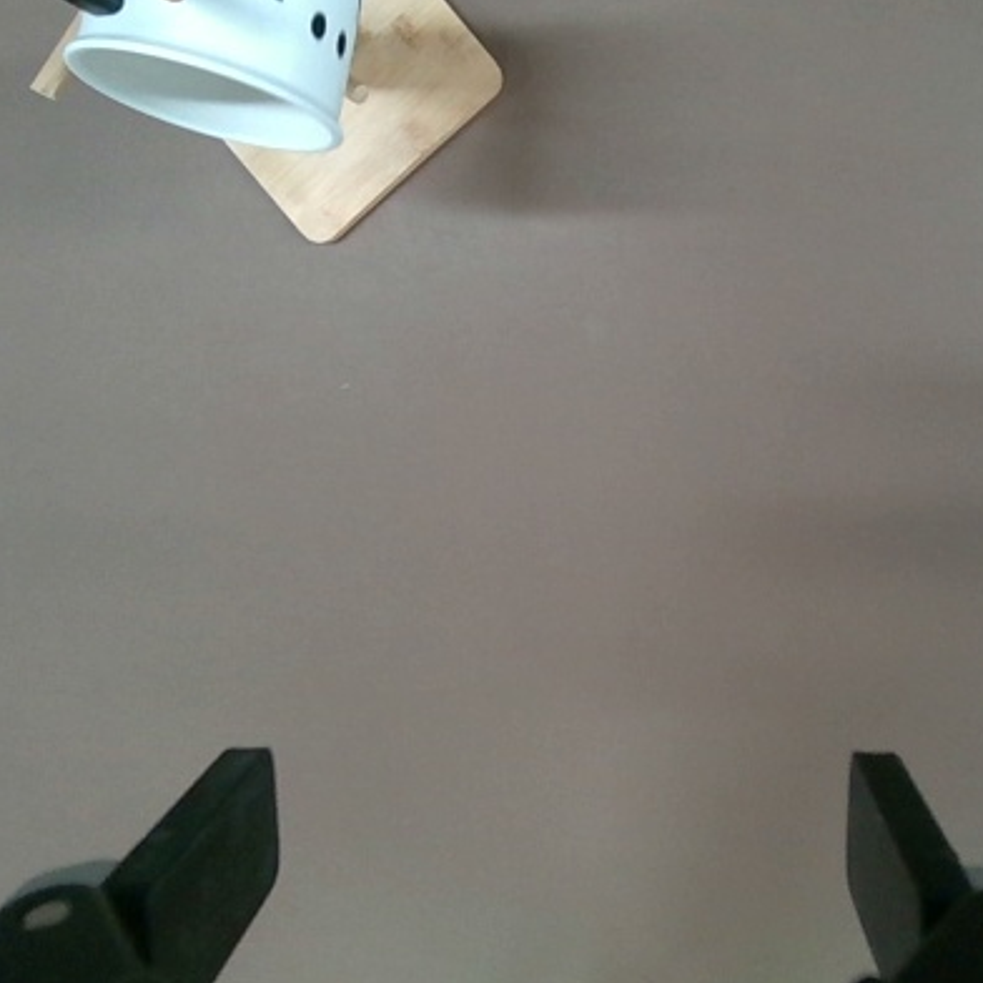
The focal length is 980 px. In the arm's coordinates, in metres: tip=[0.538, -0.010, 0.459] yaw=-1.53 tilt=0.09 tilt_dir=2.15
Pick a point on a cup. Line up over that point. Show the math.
Cup: pixel (241, 61)
Spot straight below the gripper: (664, 436)
Error right in the picture ≈ -0.125 m
Error up in the picture ≈ 0.166 m
Picture right, in the arm's axes = (cos(yaw), sin(yaw)) = (cos(-1.53), sin(-1.53)) = (0.041, -0.999)
Picture up, in the arm's axes = (-sin(yaw), cos(yaw)) = (0.999, 0.041)
Move = error right × picture right + error up × picture up = -0.125 × (0.041, -0.999) + 0.166 × (0.999, 0.041) = (0.161, 0.132) m
Goal = tip + move = (0.538, -0.010) + (0.161, 0.132) = (0.699, 0.122) m
Distance to move = √(0.161² + 0.132²) = 0.208 m
Lined up to begin with (within 0.02 m)? 0.208 ≥ 0.02, so no
